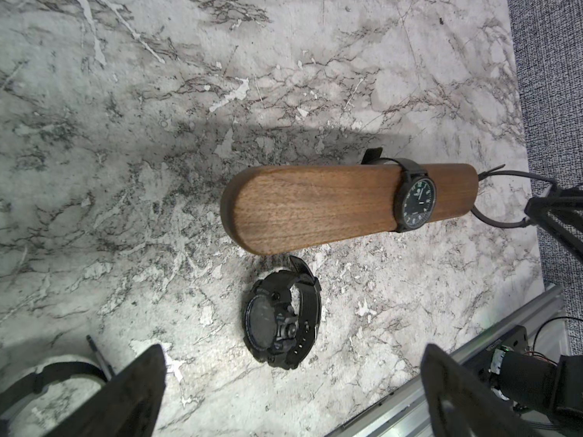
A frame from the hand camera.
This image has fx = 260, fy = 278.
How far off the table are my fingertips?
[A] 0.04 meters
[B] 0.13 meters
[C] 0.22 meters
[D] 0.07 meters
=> B
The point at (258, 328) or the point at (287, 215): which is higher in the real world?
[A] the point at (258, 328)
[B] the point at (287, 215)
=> B
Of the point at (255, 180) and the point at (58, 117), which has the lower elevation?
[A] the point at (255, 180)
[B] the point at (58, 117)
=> B
